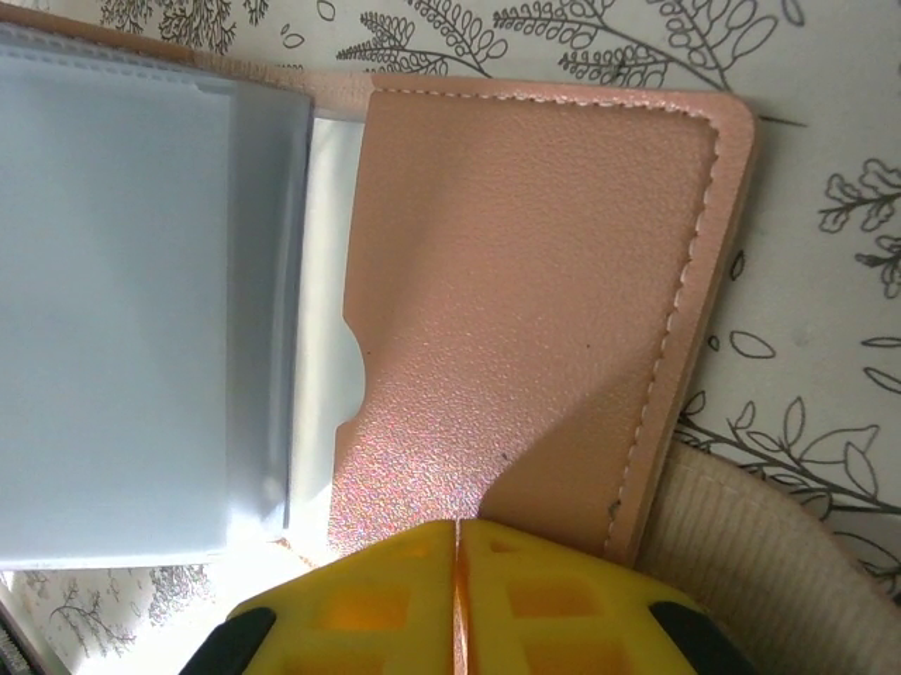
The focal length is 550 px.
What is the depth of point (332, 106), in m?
0.098
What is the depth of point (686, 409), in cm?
7.1
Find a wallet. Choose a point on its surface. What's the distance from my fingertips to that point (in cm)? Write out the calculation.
Where the fingertips would meet: pixel (461, 546), depth ≈ 9.3 cm
Wallet: pixel (532, 249), depth ≈ 7.6 cm
Forward = object depth − fingertip depth = 7.6 − 9.3 = -1.7 cm
Right of the fingertips ≈ 1.0 cm
Down from the fingertips ≈ -4.8 cm
Total distance = √(forward² + right² + down²) = √((-1.7)² + 1.0² + (-4.8)²) = 5.2 cm
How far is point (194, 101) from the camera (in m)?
0.087
